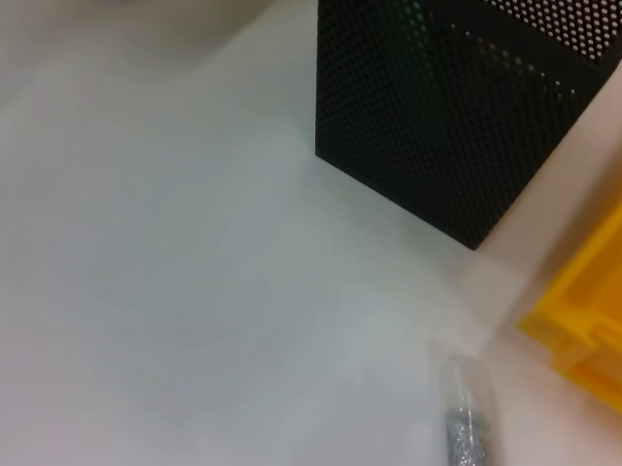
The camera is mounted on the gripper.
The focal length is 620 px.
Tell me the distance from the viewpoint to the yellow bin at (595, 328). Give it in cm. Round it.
The camera is separated from the yellow bin at (595, 328) by 17 centimetres.
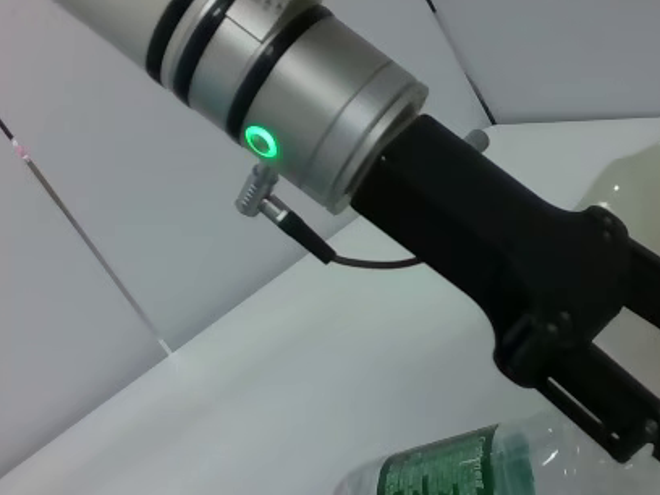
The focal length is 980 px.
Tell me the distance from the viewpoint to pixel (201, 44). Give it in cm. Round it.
The camera is separated from pixel (201, 44) by 33 centimetres.
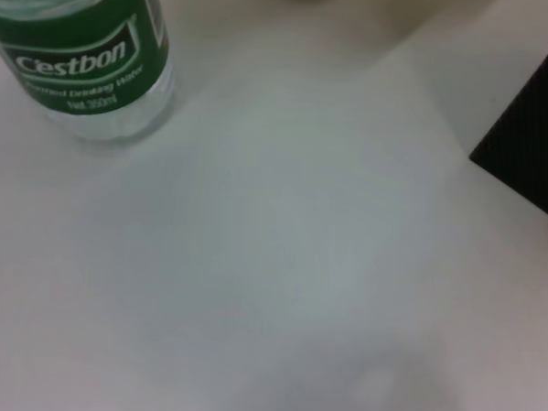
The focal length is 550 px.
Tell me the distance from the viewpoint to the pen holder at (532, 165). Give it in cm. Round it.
The camera is separated from the pen holder at (532, 165) by 21 centimetres.
